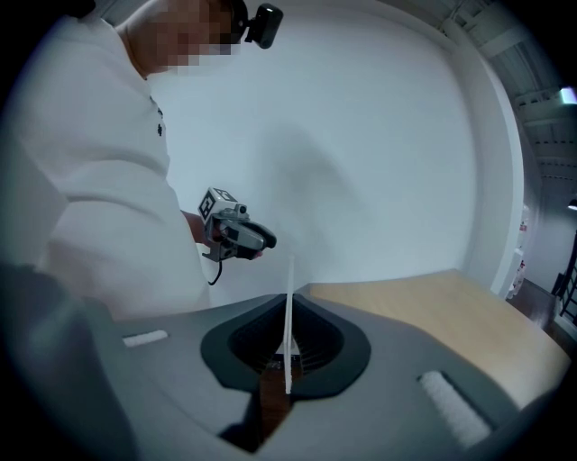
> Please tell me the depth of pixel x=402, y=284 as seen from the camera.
approximately 52.5cm
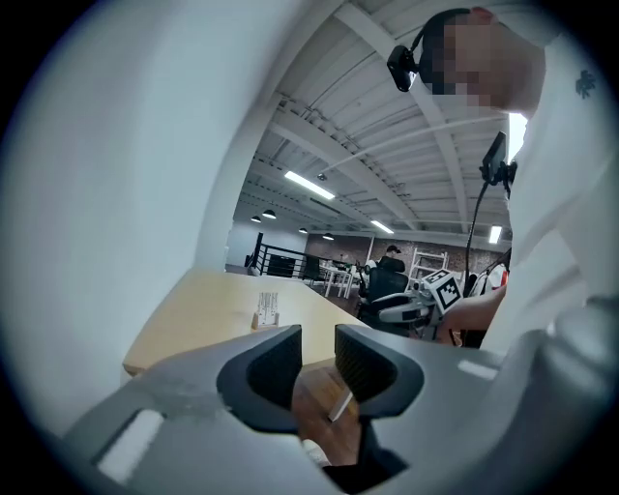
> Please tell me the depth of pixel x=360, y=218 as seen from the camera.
approximately 452.1cm
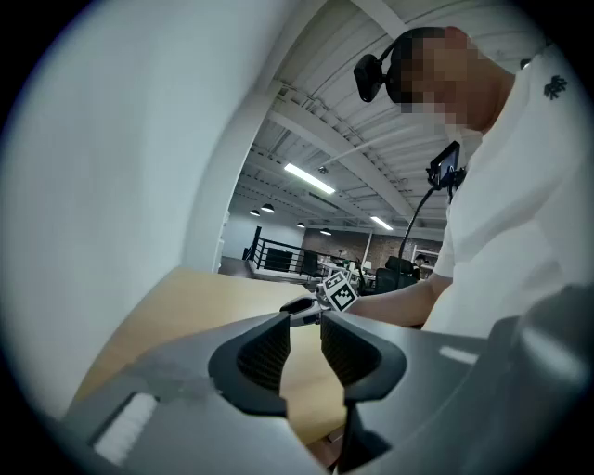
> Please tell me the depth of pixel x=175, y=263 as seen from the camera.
approximately 73.5cm
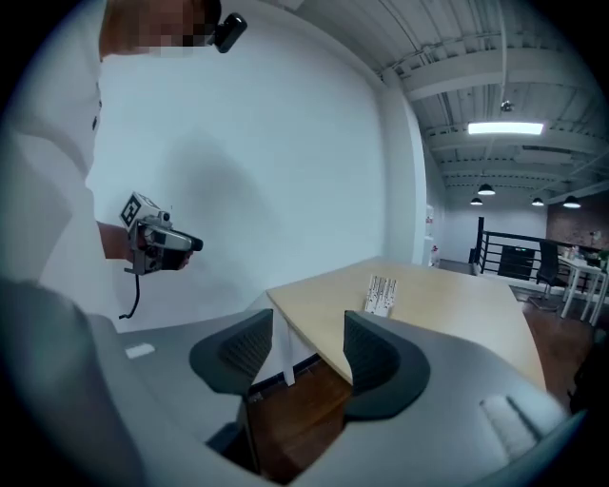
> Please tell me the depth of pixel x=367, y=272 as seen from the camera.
approximately 85.4cm
